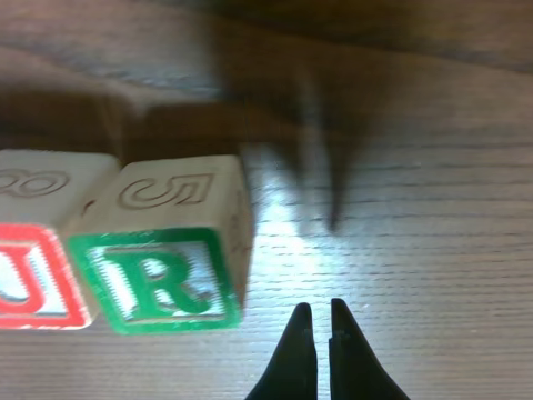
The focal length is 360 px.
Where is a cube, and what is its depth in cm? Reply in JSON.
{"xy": [162, 242], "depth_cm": 6.9}
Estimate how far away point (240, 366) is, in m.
0.141
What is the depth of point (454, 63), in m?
0.082
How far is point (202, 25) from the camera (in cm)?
7.6
